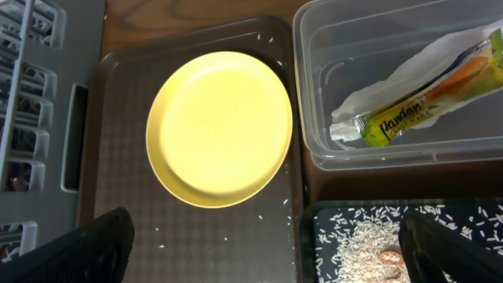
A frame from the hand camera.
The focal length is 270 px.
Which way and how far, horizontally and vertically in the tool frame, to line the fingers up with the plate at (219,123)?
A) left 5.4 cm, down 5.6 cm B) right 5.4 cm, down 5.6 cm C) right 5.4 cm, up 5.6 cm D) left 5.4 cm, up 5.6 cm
A) left 5.4 cm, down 5.6 cm
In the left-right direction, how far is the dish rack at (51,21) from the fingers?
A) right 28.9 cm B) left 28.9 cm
B) left 28.9 cm
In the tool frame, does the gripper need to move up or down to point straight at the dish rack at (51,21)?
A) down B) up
B) up
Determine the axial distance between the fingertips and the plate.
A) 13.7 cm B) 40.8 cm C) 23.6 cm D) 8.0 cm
C) 23.6 cm
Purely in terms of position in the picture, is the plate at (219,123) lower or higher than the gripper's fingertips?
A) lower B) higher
B) higher
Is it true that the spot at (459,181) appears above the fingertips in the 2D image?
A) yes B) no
A) yes
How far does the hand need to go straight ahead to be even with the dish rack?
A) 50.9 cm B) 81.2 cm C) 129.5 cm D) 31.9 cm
D) 31.9 cm
